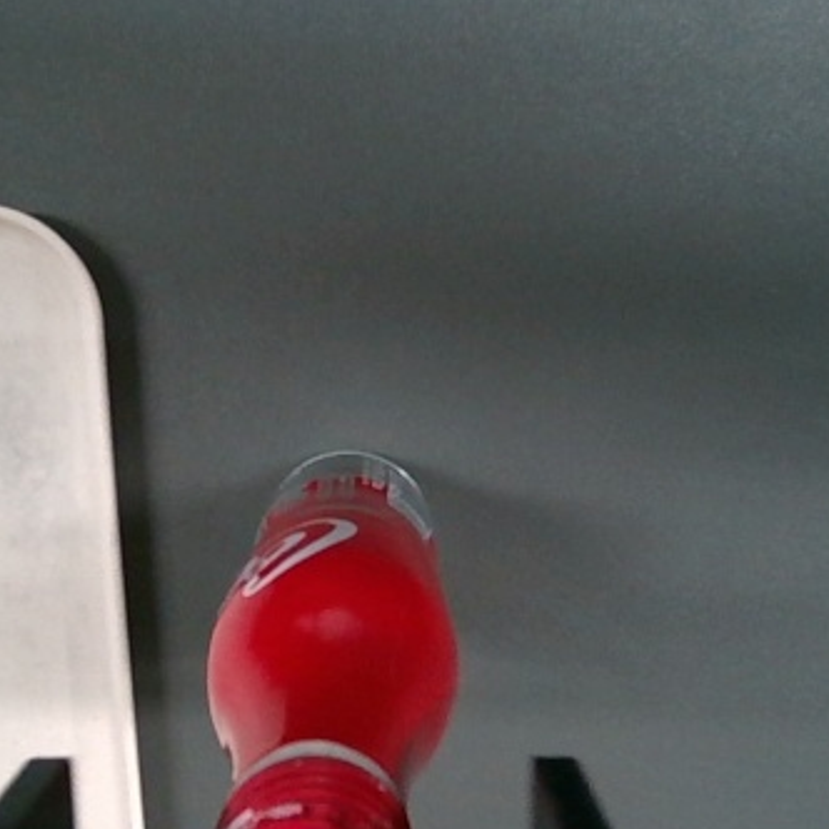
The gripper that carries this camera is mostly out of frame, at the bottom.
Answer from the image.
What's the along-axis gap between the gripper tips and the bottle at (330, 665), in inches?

0.4 inches

